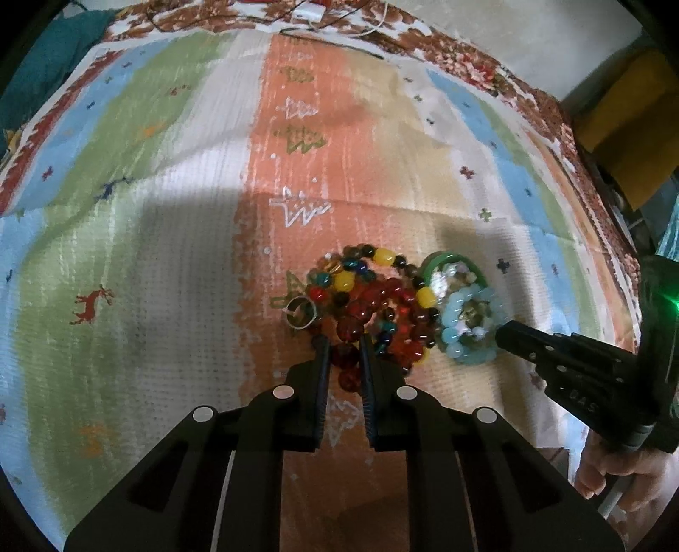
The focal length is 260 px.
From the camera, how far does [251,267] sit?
0.487ft

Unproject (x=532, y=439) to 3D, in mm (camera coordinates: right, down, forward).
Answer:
(173, 146, 159)

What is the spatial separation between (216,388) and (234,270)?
0.224 ft

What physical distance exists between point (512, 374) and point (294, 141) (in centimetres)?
26.9

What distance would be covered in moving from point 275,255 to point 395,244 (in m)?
0.088

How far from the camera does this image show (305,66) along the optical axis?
25.4cm

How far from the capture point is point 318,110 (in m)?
0.227

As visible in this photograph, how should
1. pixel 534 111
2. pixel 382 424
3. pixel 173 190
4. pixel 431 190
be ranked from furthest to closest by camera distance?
pixel 534 111
pixel 431 190
pixel 173 190
pixel 382 424

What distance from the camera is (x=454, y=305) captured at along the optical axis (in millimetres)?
181

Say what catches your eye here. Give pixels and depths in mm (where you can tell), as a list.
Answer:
- silver ring (301, 313)
- pale blue bracelet (467, 326)
- striped cloth (170, 213): 139 mm
- dark red bead bracelet (360, 326)

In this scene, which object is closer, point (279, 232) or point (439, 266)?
point (279, 232)

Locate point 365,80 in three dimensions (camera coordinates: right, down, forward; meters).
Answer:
(0.029, -0.281, 0.287)

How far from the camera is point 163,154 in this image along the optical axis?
14.9 cm

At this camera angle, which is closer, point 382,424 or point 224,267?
point 382,424

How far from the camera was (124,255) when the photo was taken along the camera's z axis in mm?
119

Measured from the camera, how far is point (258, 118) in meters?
0.196

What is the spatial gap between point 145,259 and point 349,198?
0.492ft

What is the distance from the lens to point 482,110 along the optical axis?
0.413 metres
